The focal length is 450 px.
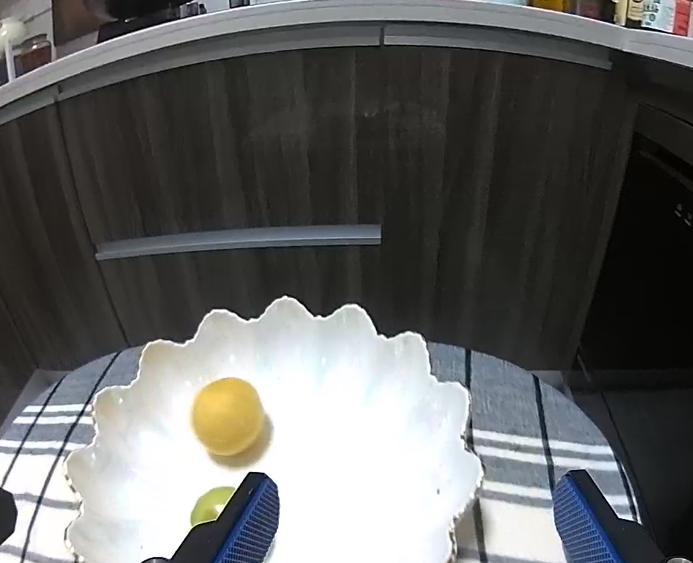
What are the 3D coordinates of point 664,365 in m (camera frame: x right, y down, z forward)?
(0.439, 0.104, 0.510)

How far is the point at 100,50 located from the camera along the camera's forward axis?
602 millimetres

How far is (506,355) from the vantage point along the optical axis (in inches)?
35.54

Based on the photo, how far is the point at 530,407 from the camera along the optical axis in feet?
1.155

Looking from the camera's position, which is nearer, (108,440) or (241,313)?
(108,440)

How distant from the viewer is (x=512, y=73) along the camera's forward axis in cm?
61.1

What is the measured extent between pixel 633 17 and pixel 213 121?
0.783m

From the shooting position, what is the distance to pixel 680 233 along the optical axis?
473mm

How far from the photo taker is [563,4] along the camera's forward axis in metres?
0.638

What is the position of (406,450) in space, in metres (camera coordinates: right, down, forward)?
(0.041, 0.120, 0.306)

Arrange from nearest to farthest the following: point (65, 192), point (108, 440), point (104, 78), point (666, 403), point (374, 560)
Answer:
point (374, 560) → point (108, 440) → point (666, 403) → point (104, 78) → point (65, 192)

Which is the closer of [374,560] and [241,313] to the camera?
[374,560]

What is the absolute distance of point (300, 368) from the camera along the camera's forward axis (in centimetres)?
37.6

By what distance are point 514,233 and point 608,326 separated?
0.775 feet

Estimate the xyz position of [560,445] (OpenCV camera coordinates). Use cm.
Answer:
(17.0, 12.9, 31.5)

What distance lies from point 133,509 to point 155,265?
645 millimetres

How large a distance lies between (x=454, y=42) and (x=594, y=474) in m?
0.596

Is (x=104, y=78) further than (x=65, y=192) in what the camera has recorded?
No

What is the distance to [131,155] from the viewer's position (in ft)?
2.395

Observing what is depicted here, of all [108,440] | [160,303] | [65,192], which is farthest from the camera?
[160,303]

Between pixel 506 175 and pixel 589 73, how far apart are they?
8.90 inches

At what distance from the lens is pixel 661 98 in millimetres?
494

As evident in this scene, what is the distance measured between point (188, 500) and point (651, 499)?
62.3 cm
